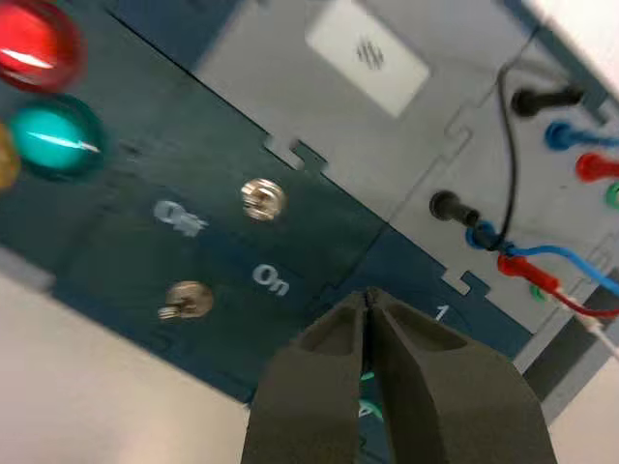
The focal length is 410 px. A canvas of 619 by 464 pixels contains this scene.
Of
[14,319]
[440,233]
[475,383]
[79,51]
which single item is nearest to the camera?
[475,383]

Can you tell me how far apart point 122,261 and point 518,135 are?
18.1 centimetres

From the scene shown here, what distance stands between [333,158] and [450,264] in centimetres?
7.5

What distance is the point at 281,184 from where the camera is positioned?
0.575 feet

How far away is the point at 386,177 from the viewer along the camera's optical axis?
178 mm

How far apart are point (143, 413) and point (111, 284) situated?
15.7 centimetres

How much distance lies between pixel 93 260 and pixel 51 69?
7.5 centimetres

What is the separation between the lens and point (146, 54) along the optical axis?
0.525 feet

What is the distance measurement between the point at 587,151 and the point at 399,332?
150 mm

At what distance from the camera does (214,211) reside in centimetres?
17.6

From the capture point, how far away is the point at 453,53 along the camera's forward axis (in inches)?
6.60

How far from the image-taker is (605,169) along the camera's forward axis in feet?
0.560

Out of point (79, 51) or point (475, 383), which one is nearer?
point (475, 383)

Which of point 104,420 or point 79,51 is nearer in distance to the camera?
point 79,51

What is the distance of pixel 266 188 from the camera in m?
0.175

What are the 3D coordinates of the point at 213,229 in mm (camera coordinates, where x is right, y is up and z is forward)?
(-40, 1, 178)

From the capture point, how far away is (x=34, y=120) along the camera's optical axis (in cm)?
15.5

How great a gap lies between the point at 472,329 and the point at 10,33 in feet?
0.735

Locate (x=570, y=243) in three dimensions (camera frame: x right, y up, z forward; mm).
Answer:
(128, -5, 192)

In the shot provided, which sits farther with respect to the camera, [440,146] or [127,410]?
[127,410]

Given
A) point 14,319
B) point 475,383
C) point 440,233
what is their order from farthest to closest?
point 14,319 → point 440,233 → point 475,383

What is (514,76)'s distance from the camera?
6.73 inches

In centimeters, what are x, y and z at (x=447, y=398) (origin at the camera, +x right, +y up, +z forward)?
(2.4, -2.9, 7.0)
